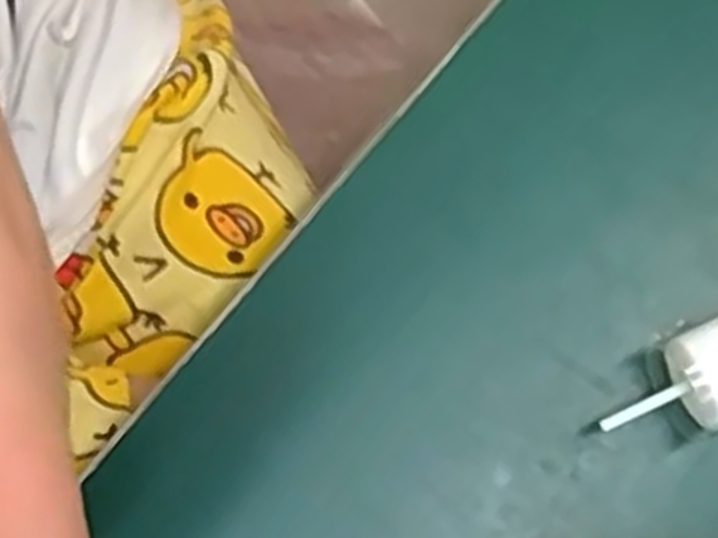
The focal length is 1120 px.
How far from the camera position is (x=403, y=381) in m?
0.221

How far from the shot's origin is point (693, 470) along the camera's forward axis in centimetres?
22.0

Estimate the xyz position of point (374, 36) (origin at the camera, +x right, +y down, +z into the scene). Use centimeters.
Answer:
(1.1, -15.2, 75.7)

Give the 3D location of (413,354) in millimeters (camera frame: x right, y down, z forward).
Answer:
(11, 17, 222)

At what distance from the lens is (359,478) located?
0.709 feet

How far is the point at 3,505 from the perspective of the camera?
0.155 m

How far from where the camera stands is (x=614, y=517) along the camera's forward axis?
0.216m

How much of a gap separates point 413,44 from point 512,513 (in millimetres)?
592

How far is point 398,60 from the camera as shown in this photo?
78.1cm

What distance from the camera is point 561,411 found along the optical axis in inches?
8.61

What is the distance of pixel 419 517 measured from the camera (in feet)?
0.699

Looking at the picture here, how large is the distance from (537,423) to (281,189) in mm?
240

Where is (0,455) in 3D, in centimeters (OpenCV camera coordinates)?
(-4.9, 2.6, 15.5)

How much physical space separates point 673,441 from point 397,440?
56 mm

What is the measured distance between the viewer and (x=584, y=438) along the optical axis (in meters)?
0.218

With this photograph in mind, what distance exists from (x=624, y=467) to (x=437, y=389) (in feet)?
0.132
